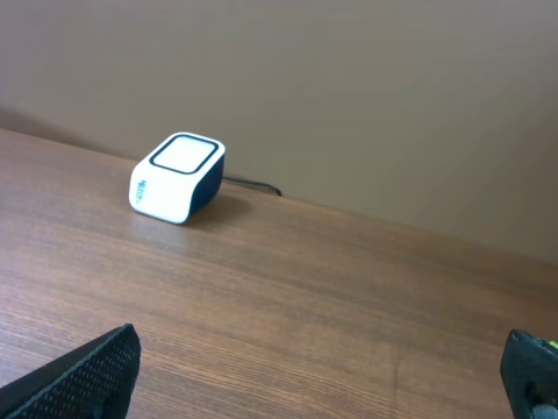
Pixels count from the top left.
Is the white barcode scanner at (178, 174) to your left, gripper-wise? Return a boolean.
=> true
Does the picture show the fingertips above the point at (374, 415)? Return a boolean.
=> true
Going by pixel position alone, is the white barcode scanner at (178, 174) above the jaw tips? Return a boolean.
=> true
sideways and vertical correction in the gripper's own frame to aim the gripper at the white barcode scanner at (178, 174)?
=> left by 18.8 cm / down by 9.2 cm
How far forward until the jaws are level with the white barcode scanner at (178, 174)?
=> 39.0 cm
